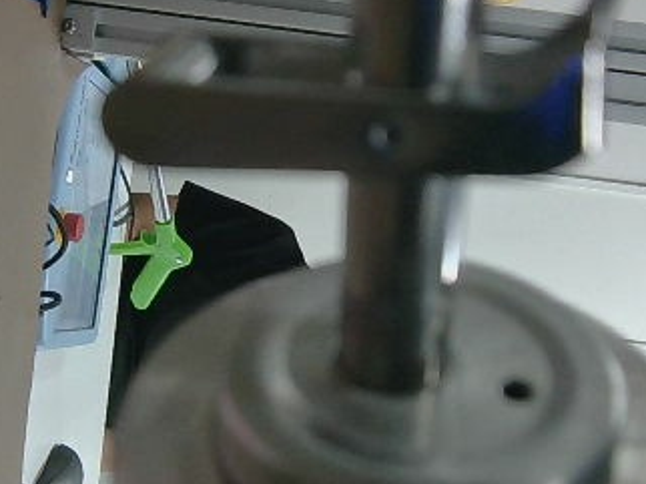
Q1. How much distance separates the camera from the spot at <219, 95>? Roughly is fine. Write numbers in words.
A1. One hundred thirty-three millimetres

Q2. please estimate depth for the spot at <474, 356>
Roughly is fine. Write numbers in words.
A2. One hundred forty-seven millimetres

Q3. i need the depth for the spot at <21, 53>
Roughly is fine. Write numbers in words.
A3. Five hundred thirty-six millimetres

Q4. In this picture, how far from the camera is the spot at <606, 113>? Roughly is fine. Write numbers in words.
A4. Five hundred ninety-two millimetres

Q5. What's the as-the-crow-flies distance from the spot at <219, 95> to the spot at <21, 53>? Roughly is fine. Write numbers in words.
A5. Four hundred forty-three millimetres

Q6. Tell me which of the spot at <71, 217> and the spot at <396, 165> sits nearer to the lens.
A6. The spot at <396, 165>

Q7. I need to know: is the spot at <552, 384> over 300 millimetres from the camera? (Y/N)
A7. N

